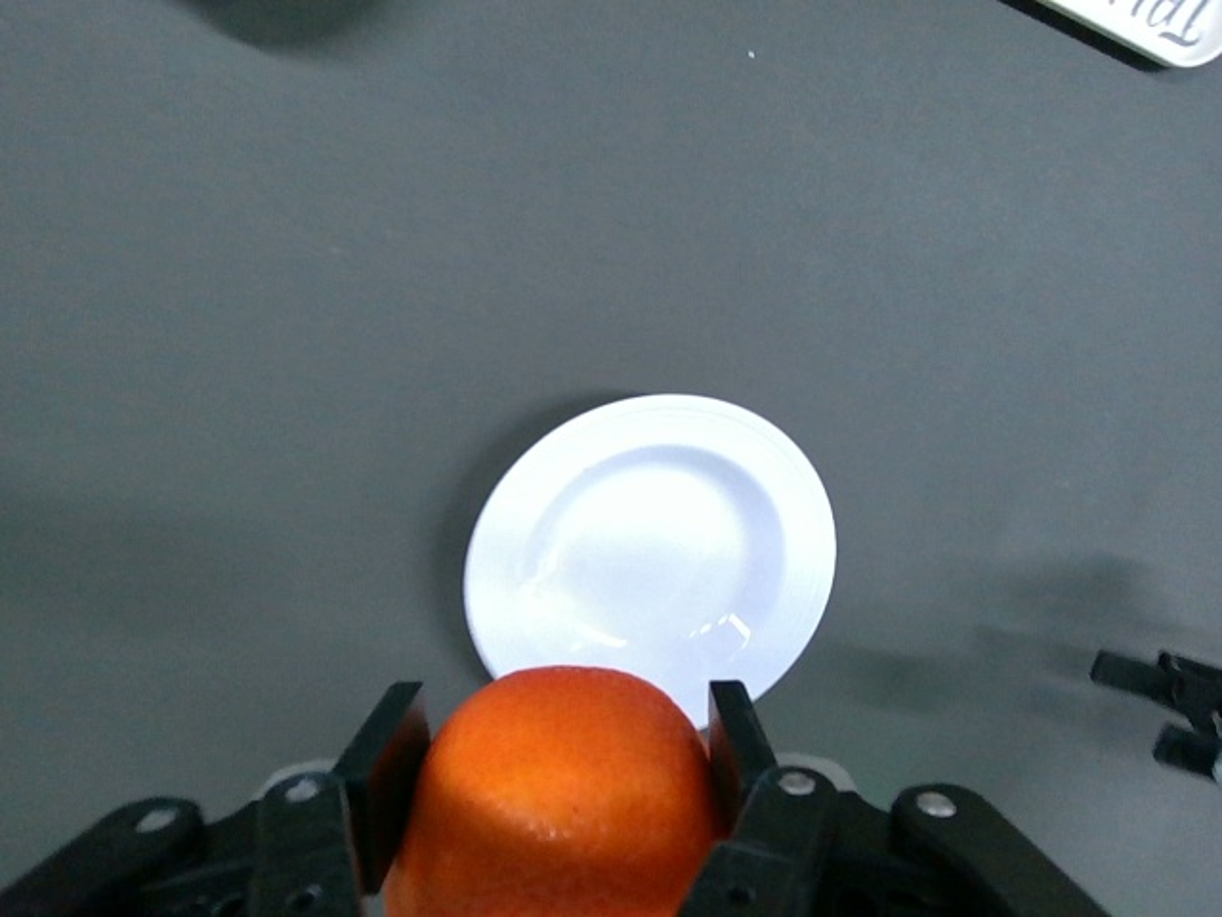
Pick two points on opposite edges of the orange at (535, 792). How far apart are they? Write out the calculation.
Real size ≈ 5.4 cm
Edges: (417, 792), (713, 792)
Size in pixels = 713 − 417 = 296 px
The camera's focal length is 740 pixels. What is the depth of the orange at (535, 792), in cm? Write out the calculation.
Distance from the camera = focal length × real size / size in pixels = 740 × 5.4 / 296 = 13.5 cm
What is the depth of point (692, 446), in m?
0.422
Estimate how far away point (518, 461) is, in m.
0.396
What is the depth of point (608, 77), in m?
0.379
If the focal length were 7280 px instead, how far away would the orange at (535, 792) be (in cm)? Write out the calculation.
Distance from the camera = focal length × real size / size in pixels = 7280 × 5.4 / 296 = 132.8 cm
